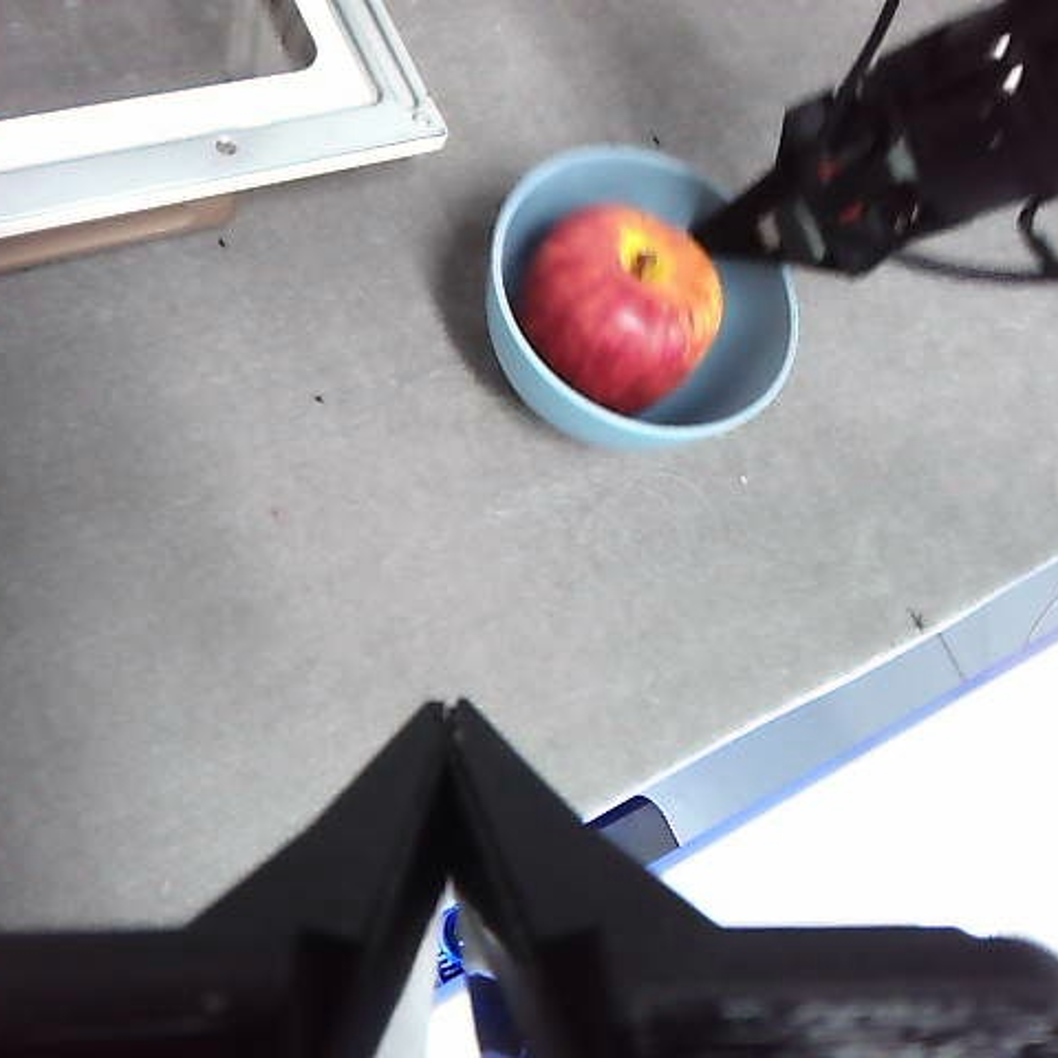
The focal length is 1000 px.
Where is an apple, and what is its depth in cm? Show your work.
Position in the image: (618, 307)
Edges: (550, 231), (690, 372)
Size in pixels = √((690 - 550)² + (372 - 231)²) = 199 px
Real size ≈ 7.4 cm
Distance = focal length · real size / size in pixels = 1000 · 7.4 / 199 = 37.2 cm
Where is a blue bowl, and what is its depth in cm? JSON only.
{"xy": [741, 375], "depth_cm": 39.1}
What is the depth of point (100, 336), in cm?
36.1
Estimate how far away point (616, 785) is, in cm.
36.9
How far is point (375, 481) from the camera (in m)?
0.377
